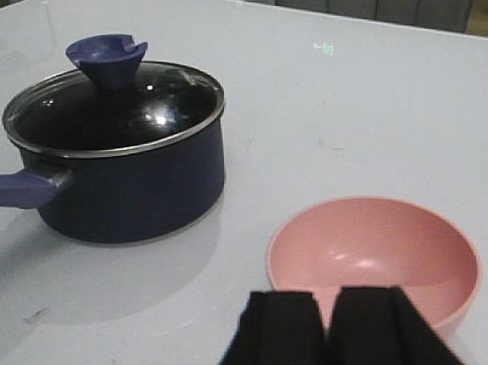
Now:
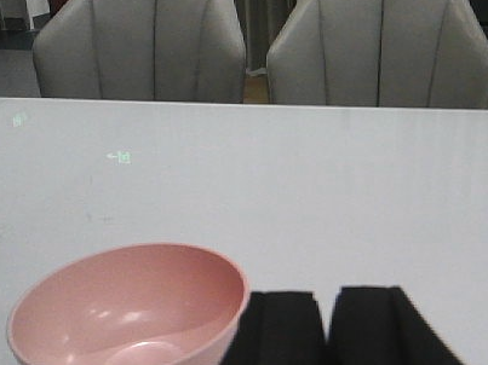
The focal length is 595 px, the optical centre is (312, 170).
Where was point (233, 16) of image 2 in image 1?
out of view
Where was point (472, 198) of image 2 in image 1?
out of view
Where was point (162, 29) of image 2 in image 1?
out of view
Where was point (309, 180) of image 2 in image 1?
out of view
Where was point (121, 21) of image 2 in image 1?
out of view
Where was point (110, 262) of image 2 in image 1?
[348, 209]
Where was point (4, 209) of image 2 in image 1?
[249, 123]
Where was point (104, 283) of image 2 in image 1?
[341, 226]
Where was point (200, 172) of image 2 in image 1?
[425, 111]
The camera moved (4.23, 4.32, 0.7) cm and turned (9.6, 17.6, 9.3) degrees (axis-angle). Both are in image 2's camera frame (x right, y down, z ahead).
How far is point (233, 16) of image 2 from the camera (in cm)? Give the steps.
In image 1: out of view, so can't triangulate
Depth by eye ≈ 133.4 cm
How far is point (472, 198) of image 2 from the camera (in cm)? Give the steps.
In image 1: out of view, so can't triangulate
Depth by eye ≈ 61.6 cm
